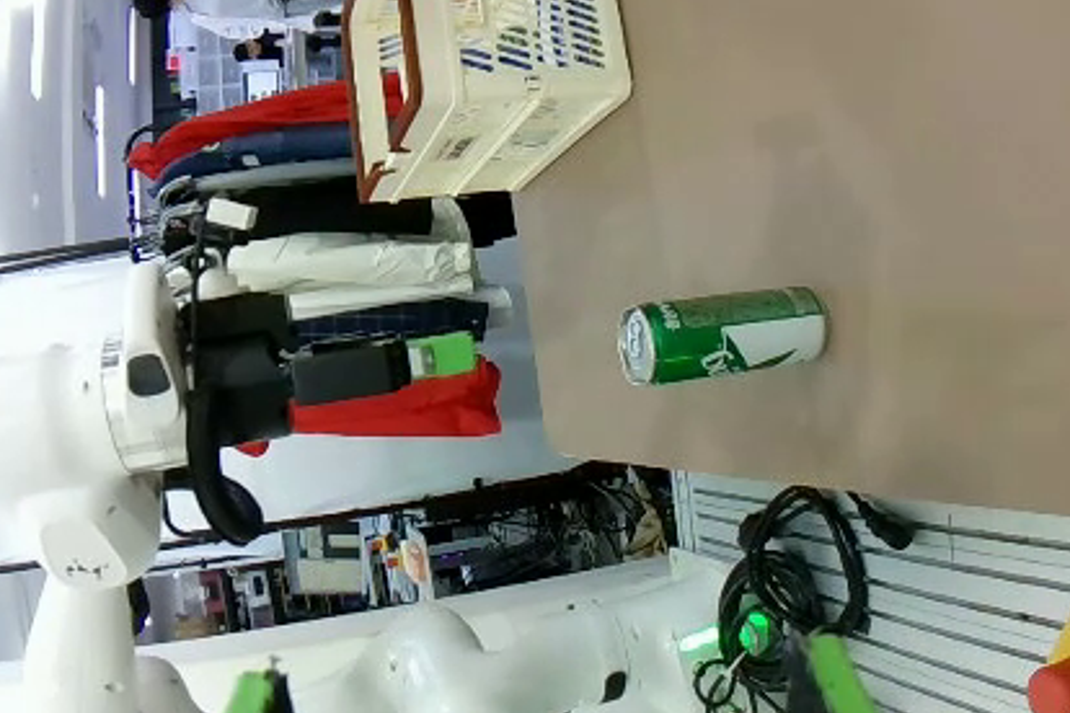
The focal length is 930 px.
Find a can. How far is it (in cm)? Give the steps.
Pixel: (722, 337)
Edges: (618, 349), (826, 324)
Size in the image = √((826 - 618)² + (349 - 324)²) = 209 px
Physical size ≈ 14.0 cm
Distance from the camera = focal length × physical size / size in the image = 930 × 14.0 / 209 = 62.3 cm
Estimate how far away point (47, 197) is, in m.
5.125
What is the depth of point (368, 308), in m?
2.088
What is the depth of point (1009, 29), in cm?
40.3
